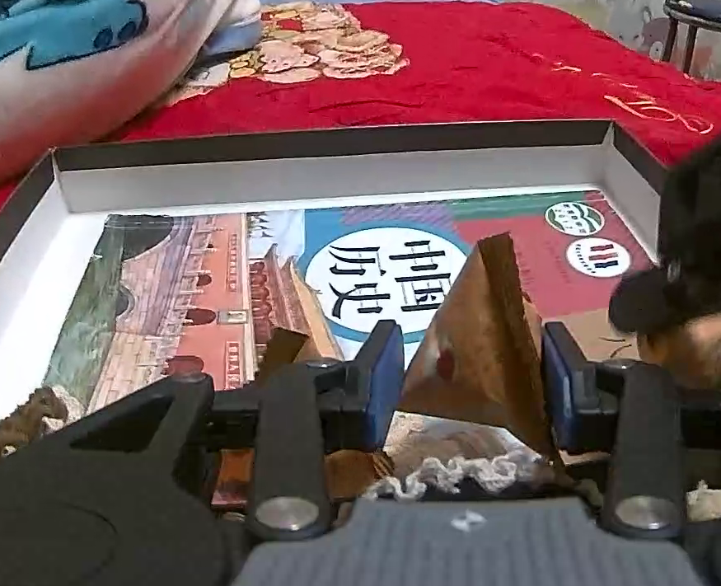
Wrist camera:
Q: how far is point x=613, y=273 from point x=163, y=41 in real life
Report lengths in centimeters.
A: 33.6
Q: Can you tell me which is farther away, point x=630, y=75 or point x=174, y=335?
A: point x=630, y=75
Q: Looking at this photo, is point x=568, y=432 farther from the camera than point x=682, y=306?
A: No
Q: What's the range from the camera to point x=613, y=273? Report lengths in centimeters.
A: 25.8
